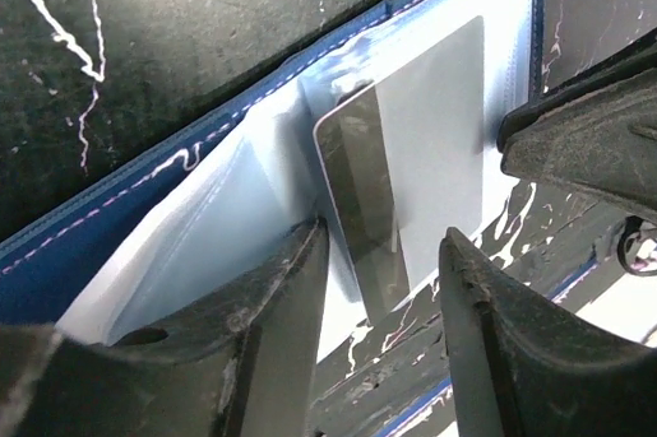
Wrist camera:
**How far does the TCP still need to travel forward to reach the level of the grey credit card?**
0.019 meters

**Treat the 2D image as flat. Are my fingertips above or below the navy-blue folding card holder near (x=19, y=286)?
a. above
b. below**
a

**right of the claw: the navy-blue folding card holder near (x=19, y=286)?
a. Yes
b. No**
b

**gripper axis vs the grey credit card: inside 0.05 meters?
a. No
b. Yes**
b

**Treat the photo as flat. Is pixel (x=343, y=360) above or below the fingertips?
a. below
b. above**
a

